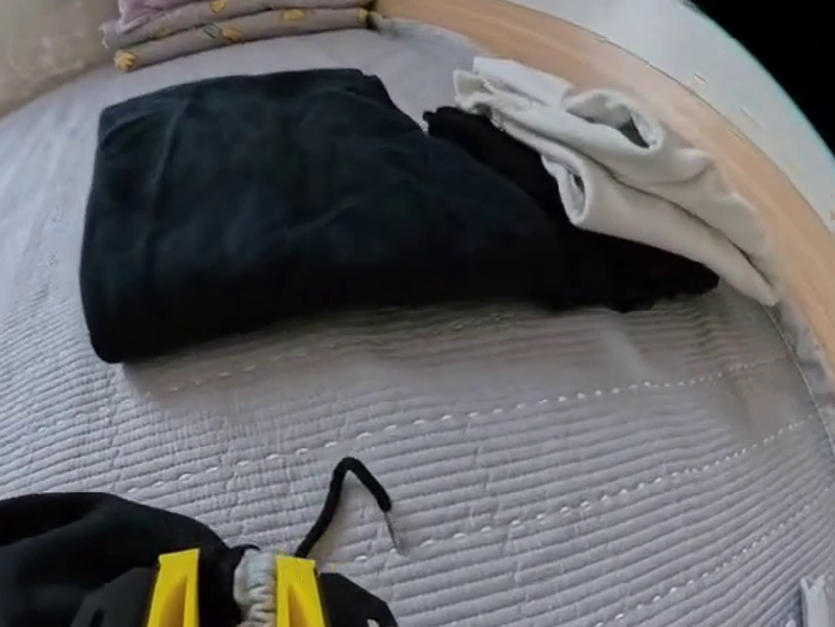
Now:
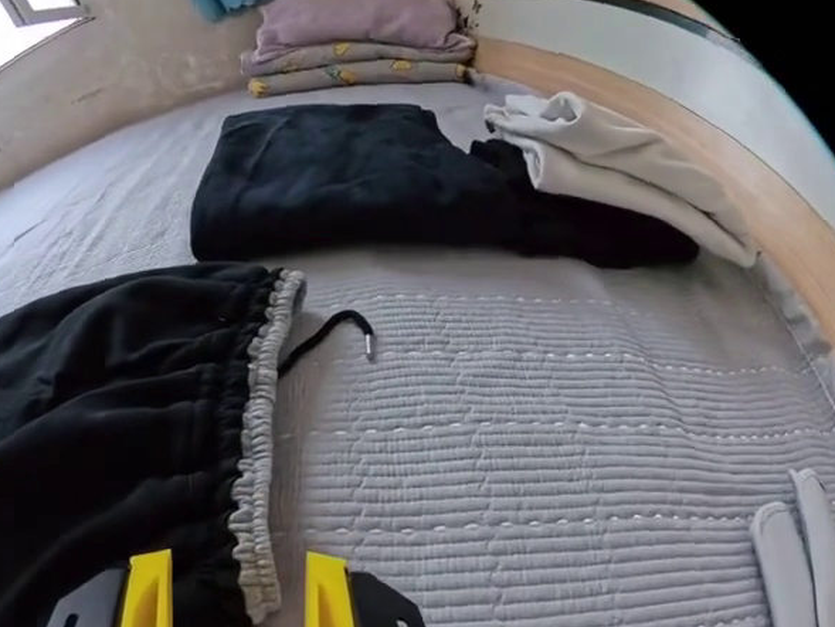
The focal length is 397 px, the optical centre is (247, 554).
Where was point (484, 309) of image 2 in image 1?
[528, 431]
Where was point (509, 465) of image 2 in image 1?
out of view
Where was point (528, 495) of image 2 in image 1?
out of view
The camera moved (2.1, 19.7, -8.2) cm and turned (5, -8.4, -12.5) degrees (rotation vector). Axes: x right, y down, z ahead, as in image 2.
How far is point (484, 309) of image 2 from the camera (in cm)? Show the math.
Same point in image 1: (528, 431)
Lens distortion: too large to triangulate
Estimated depth ~ 27.5 cm
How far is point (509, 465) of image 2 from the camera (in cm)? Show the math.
Same point in image 1: out of view, so can't triangulate
Estimated depth ~ 22.5 cm
